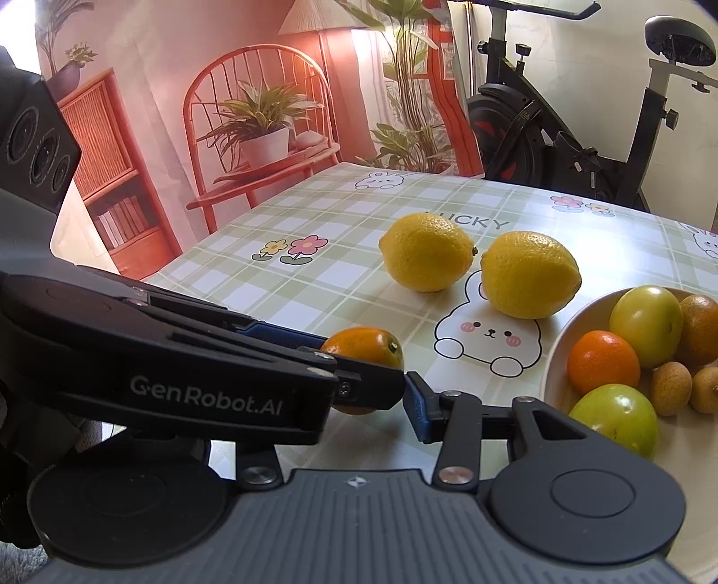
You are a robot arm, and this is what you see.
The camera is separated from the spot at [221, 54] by 23.3 in.
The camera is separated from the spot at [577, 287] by 6.5 in.
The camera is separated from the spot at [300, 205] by 16.8 in.
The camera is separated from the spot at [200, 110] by 25.3 in.
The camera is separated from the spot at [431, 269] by 8.2 in.
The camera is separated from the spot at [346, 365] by 4.3 in.
